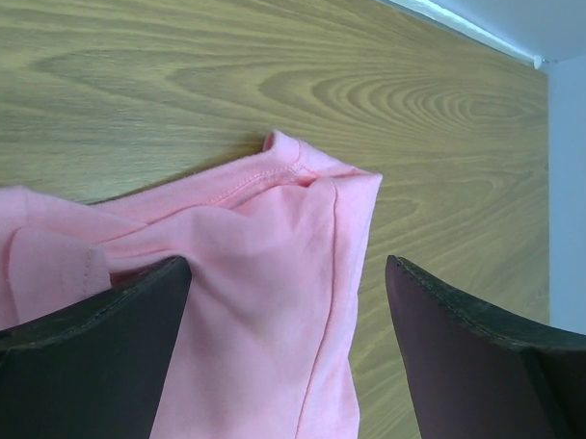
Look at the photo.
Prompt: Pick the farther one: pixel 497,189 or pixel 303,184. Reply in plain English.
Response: Seen from the camera, of pixel 497,189 and pixel 303,184 the further one is pixel 497,189.

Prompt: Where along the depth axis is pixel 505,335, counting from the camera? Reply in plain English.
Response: Seen from the camera, pixel 505,335 lies at a depth of 6.9cm.

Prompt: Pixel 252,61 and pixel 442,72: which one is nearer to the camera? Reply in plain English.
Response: Looking at pixel 252,61 and pixel 442,72, the camera sits closer to pixel 252,61.

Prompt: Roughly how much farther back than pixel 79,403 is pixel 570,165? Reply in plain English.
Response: Compared with pixel 79,403, pixel 570,165 is farther from the lens by 44.0cm.

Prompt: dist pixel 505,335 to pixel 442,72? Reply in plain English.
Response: The segment joining pixel 505,335 and pixel 442,72 has a length of 28.2cm.

